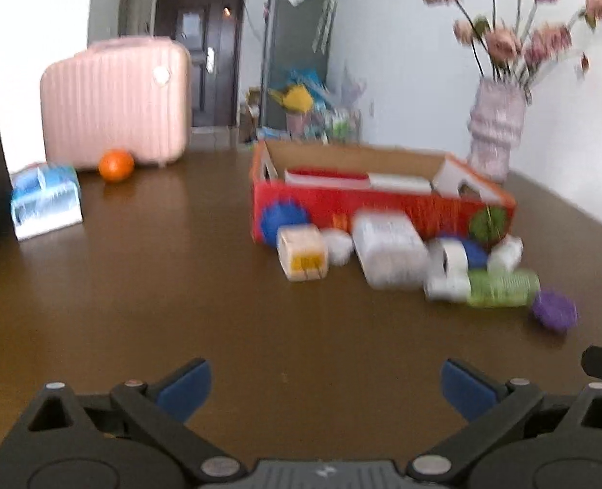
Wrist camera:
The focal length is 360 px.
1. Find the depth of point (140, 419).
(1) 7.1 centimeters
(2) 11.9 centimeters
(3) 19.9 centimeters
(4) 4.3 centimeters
1
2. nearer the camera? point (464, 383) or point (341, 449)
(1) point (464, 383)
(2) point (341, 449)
1
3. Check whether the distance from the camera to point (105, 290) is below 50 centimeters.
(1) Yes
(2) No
1
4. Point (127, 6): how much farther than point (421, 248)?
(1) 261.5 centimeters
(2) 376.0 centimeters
1
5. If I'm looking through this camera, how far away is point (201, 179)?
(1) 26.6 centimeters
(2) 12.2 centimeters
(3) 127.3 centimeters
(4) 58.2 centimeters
4
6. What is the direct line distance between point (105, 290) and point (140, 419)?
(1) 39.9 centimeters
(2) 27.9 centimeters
2
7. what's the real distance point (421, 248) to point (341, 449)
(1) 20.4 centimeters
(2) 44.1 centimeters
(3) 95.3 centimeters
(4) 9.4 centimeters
1
